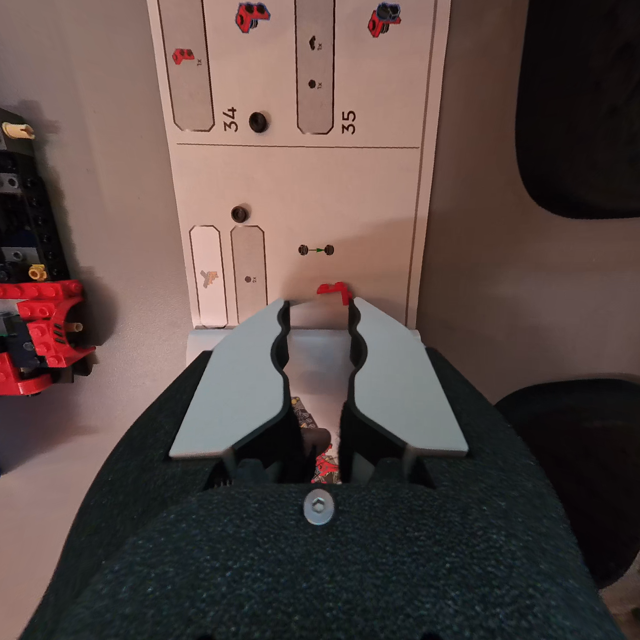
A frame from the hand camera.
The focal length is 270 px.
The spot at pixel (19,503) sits 18.3 centimetres from the camera.
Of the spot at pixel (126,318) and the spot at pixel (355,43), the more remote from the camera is the spot at pixel (126,318).
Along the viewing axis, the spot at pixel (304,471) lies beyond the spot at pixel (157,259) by 2.5 centimetres.
